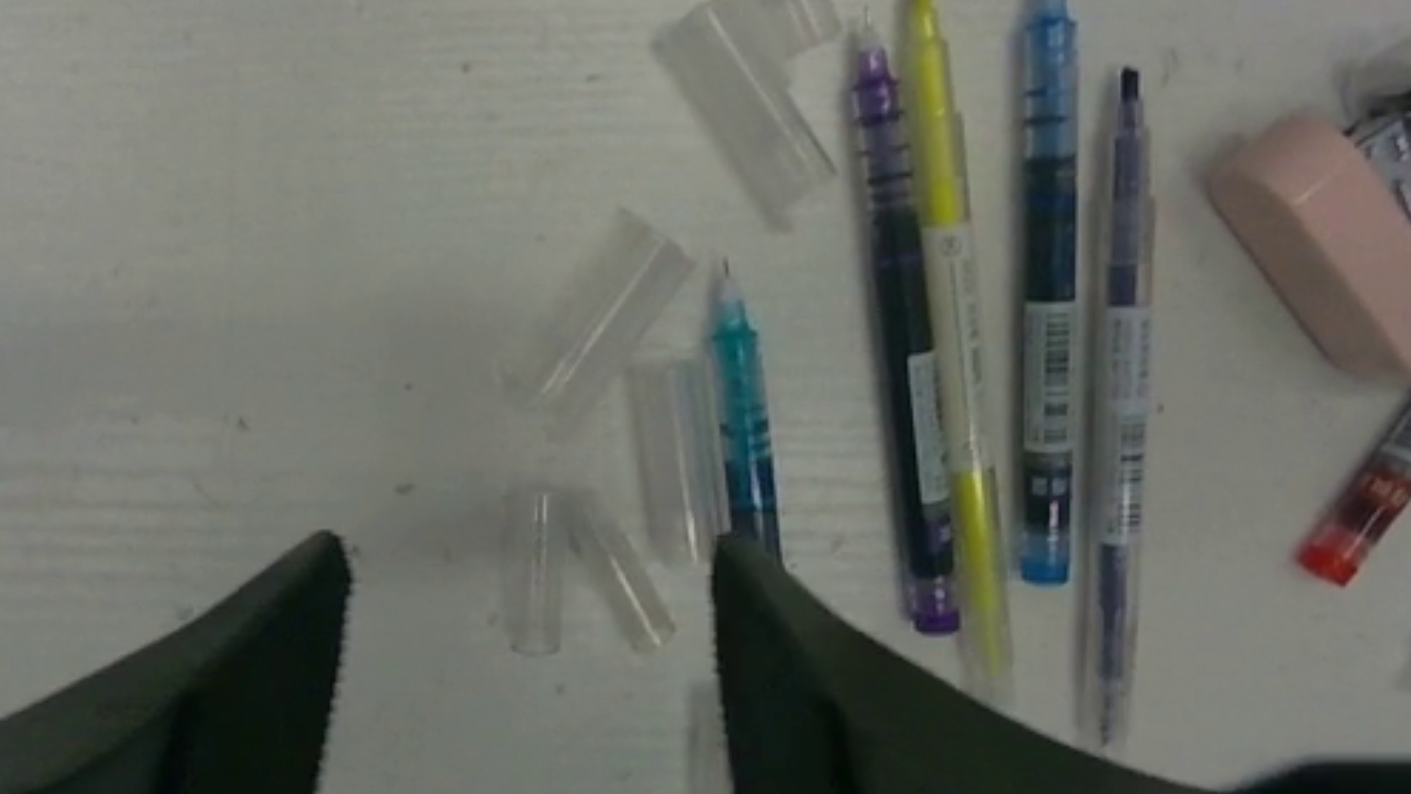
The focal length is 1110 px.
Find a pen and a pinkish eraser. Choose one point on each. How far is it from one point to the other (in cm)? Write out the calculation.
Pen: pixel (894, 249), depth ≈ 21.2 cm
Pinkish eraser: pixel (1301, 197), depth ≈ 19.9 cm
Difference across the image ≈ 7.1 cm
Depth difference = 21.2 − 19.9 = 1.3 cm
Total distance = √(difference across the image² + depth difference²) = √(7.1² + 1.3²) = 7.2 cm
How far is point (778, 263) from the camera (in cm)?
21.6
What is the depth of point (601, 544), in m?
0.22
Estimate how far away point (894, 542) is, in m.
0.23
